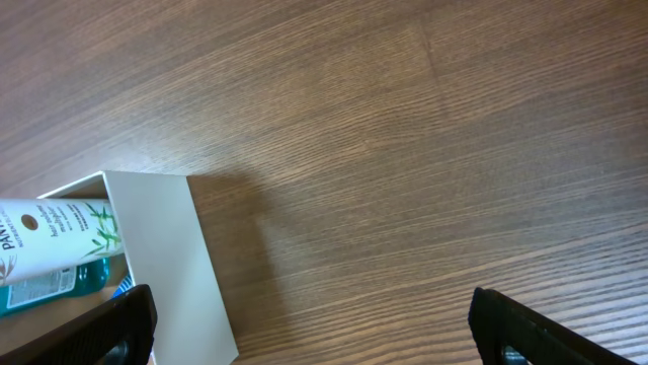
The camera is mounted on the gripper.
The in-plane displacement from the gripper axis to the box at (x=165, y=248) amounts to 13 cm to the left and 9 cm down.
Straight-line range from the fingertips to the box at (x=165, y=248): 22 cm.
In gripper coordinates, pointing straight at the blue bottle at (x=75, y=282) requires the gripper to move down.
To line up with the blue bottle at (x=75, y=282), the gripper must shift left.
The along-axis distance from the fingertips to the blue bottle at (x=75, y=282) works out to 17 cm.
